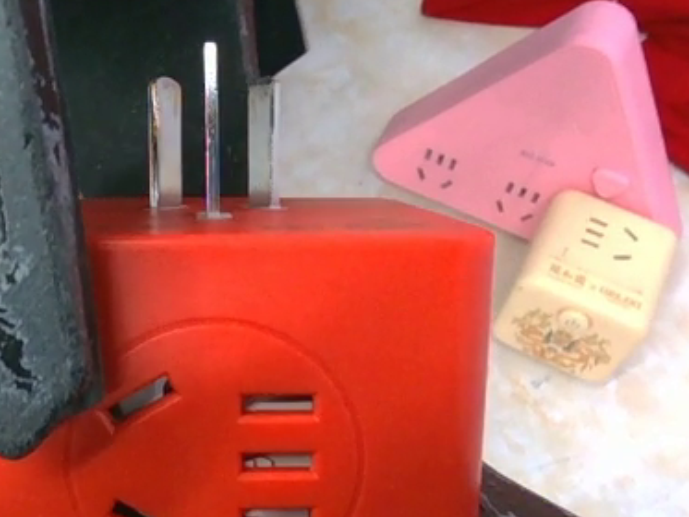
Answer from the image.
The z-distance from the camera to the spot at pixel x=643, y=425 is 386 mm.
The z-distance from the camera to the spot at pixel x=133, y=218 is 93 mm.
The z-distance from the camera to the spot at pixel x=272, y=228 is 84 mm.
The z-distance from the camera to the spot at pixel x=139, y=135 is 130 mm.
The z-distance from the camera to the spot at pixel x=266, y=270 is 79 mm.
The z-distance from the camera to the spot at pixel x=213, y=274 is 79 mm.
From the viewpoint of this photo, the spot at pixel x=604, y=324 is 343 mm away.
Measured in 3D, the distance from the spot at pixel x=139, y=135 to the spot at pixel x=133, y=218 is 41 mm.
